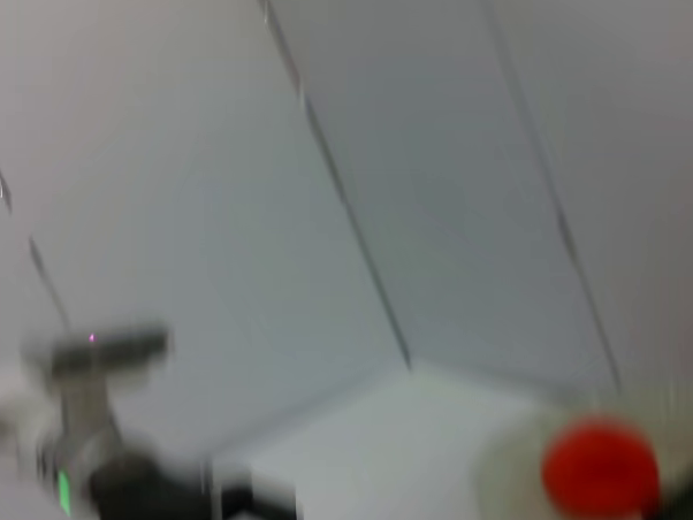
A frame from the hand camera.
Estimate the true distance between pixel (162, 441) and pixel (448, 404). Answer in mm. 391 millimeters
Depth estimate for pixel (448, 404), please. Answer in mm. 739 millimeters
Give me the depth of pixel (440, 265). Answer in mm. 877 millimeters
